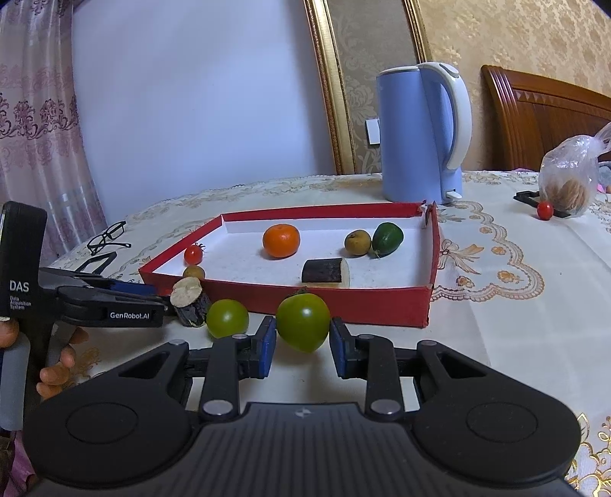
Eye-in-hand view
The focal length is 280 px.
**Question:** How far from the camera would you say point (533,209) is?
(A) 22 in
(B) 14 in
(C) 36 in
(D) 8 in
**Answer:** B

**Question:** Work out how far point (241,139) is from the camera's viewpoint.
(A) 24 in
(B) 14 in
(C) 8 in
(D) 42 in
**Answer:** D

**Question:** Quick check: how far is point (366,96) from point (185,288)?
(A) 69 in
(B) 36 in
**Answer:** B

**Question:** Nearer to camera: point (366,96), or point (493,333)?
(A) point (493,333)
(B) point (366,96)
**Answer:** A

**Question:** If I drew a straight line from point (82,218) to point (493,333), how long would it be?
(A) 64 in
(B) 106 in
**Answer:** A

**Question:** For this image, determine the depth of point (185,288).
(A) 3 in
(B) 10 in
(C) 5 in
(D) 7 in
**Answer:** B

